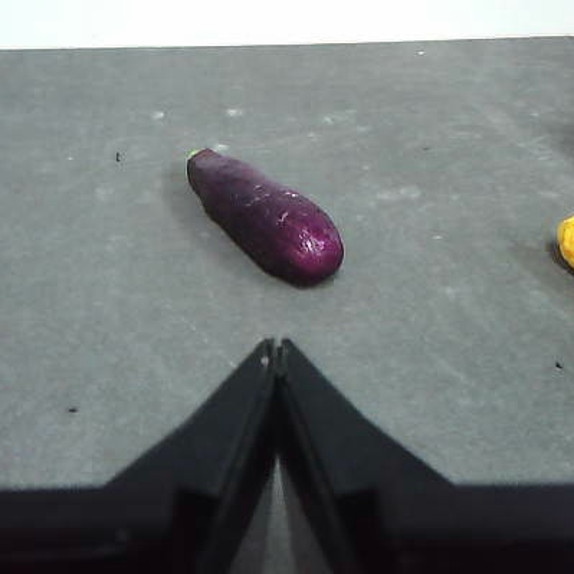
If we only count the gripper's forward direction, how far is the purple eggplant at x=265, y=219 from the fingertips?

21.2 centimeters.

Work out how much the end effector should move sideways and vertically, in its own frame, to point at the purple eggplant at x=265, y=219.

0.5 centimeters to the left, then 4.5 centimeters down.

